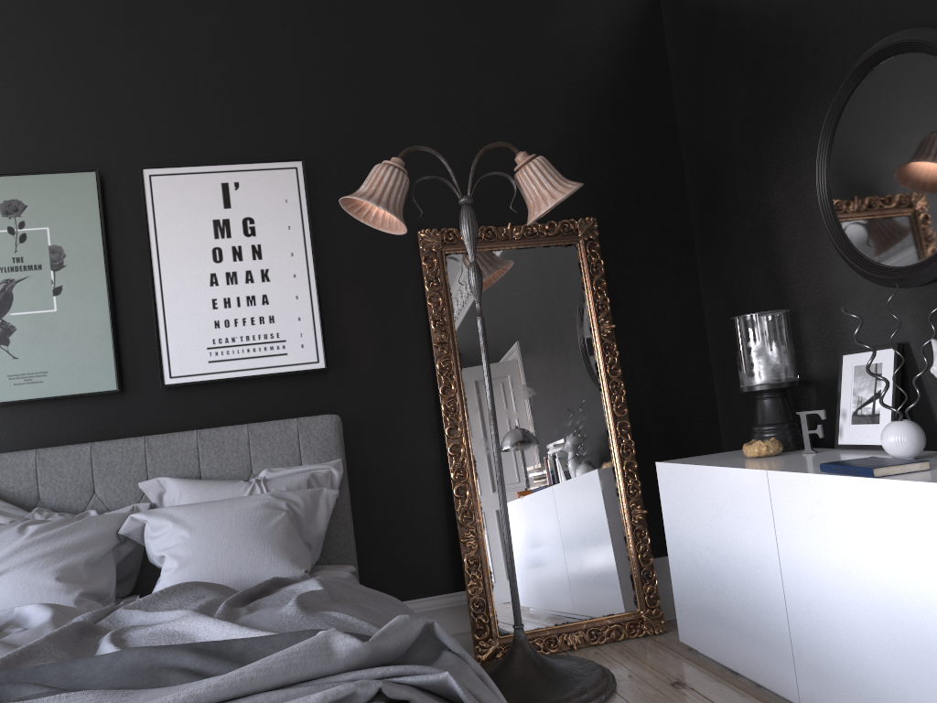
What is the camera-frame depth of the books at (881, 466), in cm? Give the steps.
Edges: (819, 466), (929, 466)
Real size across the line of sight ≈ 34.7 cm
Apparent size = 929 - 819 = 110 px
Focal length ≈ 810 px
Distance = focal length · real size / apparent size = 810 · 34.7 / 110 = 255.5 cm
